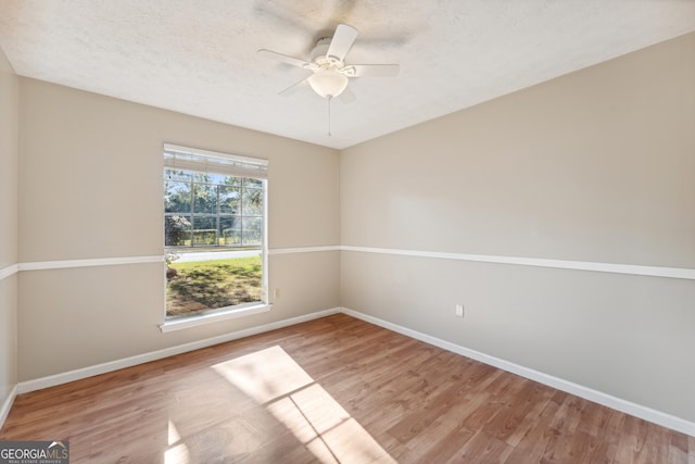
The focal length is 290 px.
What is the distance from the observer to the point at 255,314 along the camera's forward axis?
358 centimetres

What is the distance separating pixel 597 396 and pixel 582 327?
0.50 m

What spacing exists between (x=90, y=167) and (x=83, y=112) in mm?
479

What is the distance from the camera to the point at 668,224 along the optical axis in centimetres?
191

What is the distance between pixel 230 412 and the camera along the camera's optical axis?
6.86ft

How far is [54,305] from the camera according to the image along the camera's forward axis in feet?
7.95

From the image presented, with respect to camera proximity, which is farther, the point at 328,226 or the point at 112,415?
the point at 328,226

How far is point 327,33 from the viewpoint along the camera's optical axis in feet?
5.90

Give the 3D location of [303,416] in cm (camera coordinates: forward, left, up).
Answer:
(205, 31, -131)

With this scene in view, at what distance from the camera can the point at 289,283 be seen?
3.89 meters

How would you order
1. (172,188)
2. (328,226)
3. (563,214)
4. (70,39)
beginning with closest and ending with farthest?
(70,39)
(563,214)
(172,188)
(328,226)

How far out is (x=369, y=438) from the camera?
72.4 inches

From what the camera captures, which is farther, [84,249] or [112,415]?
[84,249]

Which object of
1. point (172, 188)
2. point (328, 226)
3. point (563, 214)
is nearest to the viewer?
point (563, 214)

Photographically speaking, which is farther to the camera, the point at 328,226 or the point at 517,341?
the point at 328,226

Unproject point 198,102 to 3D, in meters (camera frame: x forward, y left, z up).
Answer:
(2.79, 1.44, 1.25)

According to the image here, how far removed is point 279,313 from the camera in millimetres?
3793

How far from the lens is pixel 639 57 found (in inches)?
78.4

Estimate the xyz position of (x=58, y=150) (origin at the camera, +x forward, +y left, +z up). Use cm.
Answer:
(242, 243, 68)

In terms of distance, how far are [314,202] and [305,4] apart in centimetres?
272

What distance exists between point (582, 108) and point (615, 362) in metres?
1.91

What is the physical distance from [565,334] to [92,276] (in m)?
4.06

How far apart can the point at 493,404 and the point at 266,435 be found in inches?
64.9
